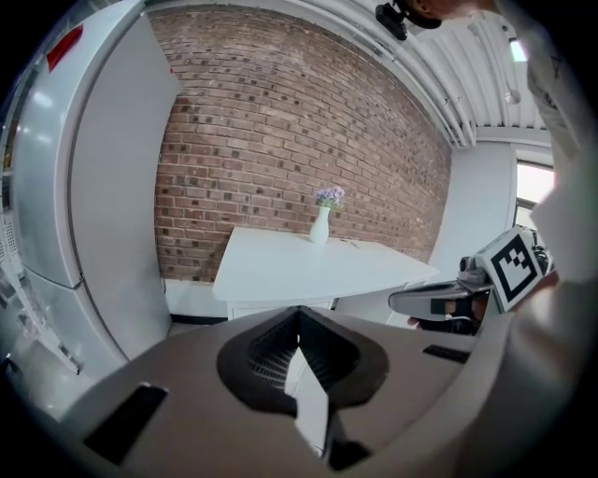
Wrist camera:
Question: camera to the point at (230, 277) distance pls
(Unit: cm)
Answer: 31.3

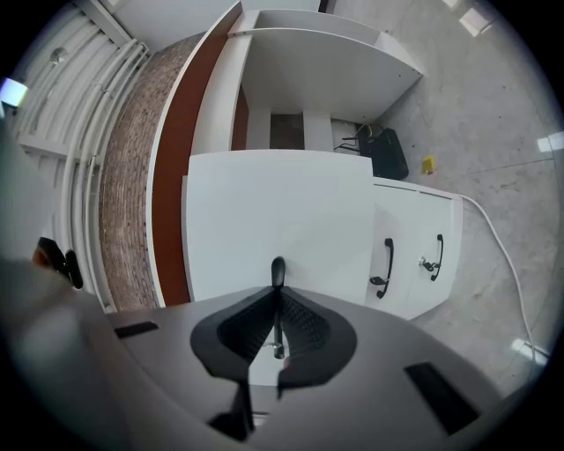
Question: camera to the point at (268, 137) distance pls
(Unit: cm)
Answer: 60.4

